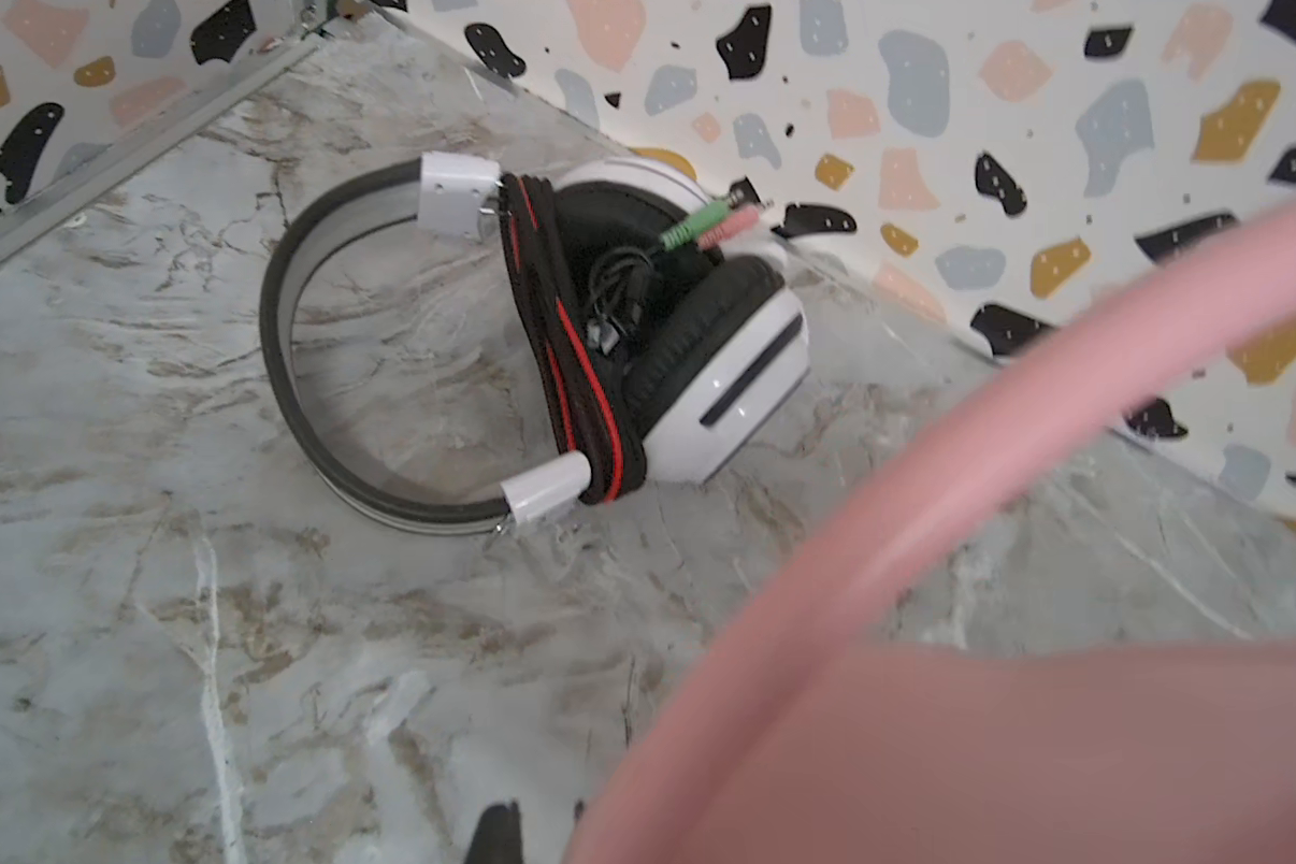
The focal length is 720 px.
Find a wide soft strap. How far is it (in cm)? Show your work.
Location: (582, 384)
Endpoints: (520, 177), (616, 498)
Apparent size = sqrt((616 - 520)**2 + (498 - 177)**2) = 335 px
True size ~ 14.3 cm
Depth = focal length * true size / apparent size = 720 * 14.3 / 335 = 30.7 cm
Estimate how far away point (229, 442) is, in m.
0.309
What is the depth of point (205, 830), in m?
0.238
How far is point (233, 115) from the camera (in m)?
0.410
